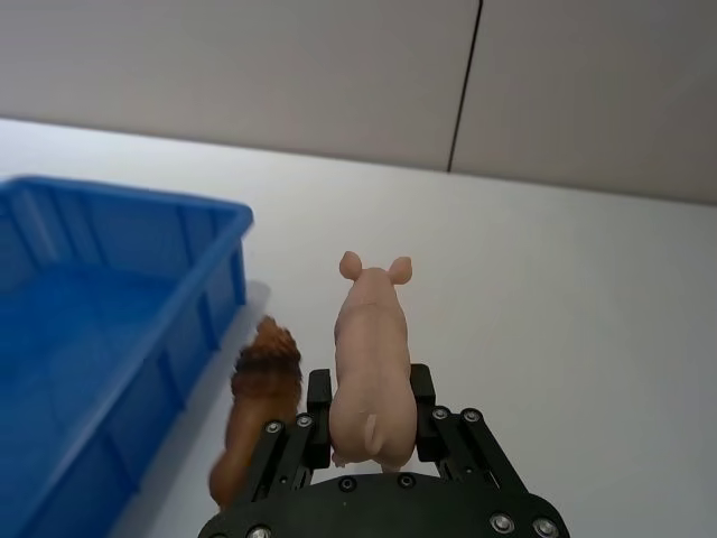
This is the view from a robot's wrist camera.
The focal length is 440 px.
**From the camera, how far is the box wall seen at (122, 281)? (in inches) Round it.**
Approx. 13 inches

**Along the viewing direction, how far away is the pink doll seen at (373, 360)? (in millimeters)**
Approx. 155 millimeters

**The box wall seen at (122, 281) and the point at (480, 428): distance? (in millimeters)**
Approx. 303 millimeters

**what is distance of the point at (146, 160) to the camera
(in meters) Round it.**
Approx. 0.52 meters

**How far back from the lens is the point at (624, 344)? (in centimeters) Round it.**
Approx. 33 centimeters

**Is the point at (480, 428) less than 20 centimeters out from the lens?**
Yes

